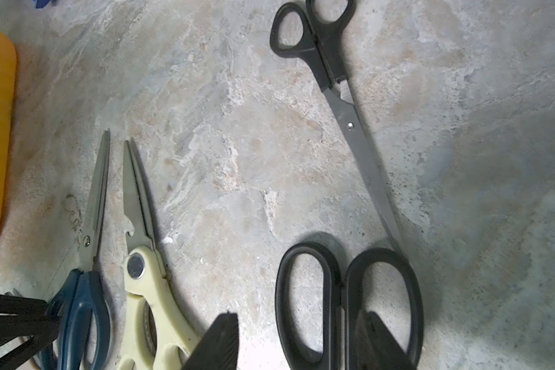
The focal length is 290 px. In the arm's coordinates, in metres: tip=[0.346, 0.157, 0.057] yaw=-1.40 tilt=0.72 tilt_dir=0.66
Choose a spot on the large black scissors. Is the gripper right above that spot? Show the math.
Large black scissors: at (339, 292)
Where the gripper would land: (330, 291)
Offset right in the picture ≈ 0.004 m
Offset up in the picture ≈ -0.001 m
Picture right, in the arm's axes = (cos(yaw), sin(yaw)) = (cos(-1.40), sin(-1.40)) = (0.170, -0.985)
Picture up, in the arm's axes = (-sin(yaw), cos(yaw)) = (0.985, 0.170)
Move = offset right · picture right + offset up · picture up = 0.004 · (0.170, -0.985) + (-0.001) · (0.985, 0.170) = (0.000, -0.004) m
New position = tip + move = (0.346, 0.157) + (0.000, -0.004) = (0.346, 0.153) m
Length of the move = √(0.000² + (-0.004)²) = 0.004 m
Lined up (within 0.02 m)? 0.004 < 0.02, so yes
